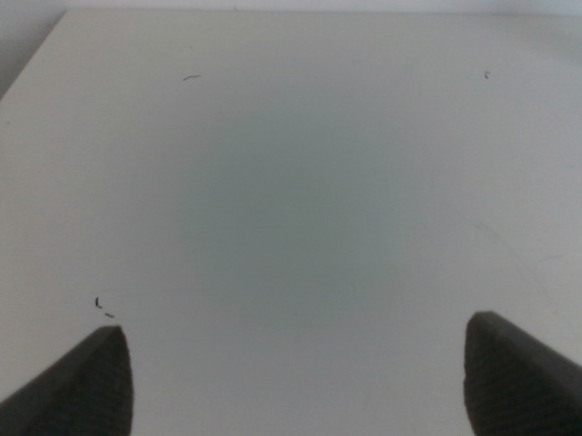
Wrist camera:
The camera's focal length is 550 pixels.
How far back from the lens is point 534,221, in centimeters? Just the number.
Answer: 33.4
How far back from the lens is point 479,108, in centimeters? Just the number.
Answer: 44.0
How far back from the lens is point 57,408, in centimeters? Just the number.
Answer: 8.4
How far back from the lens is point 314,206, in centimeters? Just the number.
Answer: 34.3
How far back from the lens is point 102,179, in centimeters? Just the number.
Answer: 36.1
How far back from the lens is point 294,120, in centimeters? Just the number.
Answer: 42.2
